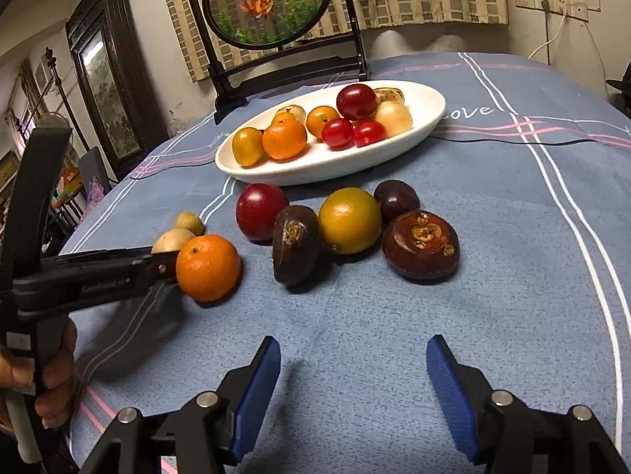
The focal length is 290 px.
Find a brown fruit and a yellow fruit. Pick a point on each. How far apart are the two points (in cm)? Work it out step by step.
Brown fruit: at (421, 245), depth ≈ 14.5 cm
Yellow fruit: at (349, 217), depth ≈ 15.4 cm
Gap in the image plane ≈ 3.9 cm
Depth gap = 15.4 - 14.5 = 0.9 cm
Total distance = √(gap in the image plane² + depth gap²) = √(3.9² + 0.9²) = 4.0 cm
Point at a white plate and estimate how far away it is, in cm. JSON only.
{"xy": [318, 164], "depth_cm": 19.9}
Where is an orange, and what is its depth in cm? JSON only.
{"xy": [207, 267], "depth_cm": 15.7}
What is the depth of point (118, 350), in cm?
15.9
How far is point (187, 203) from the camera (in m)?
0.287
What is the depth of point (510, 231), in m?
0.161
